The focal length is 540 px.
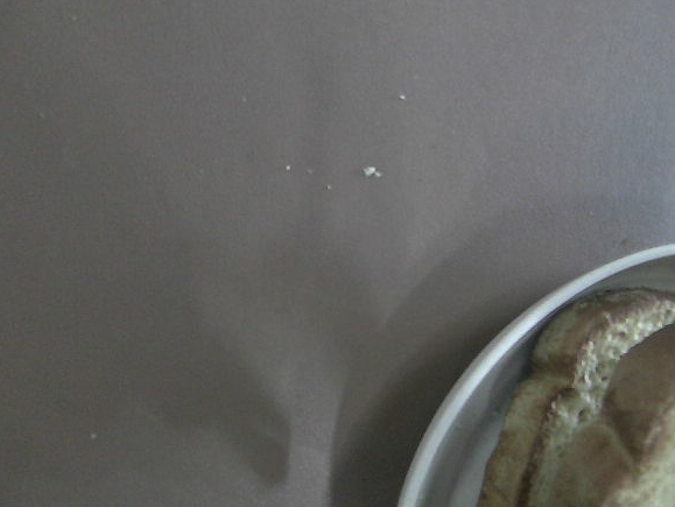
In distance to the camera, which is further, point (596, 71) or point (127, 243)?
point (596, 71)

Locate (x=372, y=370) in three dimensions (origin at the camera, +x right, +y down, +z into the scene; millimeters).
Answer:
(11, 37, 170)

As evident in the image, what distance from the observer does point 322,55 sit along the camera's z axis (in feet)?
0.50

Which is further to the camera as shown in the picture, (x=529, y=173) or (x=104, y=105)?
(x=529, y=173)

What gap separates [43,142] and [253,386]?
87mm

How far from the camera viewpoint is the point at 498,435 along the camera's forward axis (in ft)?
0.54

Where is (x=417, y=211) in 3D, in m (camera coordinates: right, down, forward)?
(0.025, -0.013, 0.166)

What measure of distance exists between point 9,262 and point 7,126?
1.37 inches

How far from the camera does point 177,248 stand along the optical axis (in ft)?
0.50

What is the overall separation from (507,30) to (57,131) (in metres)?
0.13

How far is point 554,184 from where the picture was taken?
0.578ft

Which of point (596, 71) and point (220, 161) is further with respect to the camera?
point (596, 71)

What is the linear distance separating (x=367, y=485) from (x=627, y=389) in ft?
0.28

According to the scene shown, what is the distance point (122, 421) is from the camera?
0.15 m

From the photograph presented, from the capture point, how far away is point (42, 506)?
0.501 feet

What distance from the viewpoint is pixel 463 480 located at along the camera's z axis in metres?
0.17

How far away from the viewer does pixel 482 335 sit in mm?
177

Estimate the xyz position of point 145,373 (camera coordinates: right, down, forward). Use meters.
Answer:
(-0.054, 0.034, 0.154)

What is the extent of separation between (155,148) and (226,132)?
0.02 metres

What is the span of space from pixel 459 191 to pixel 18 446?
14.6 centimetres

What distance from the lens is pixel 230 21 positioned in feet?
0.48
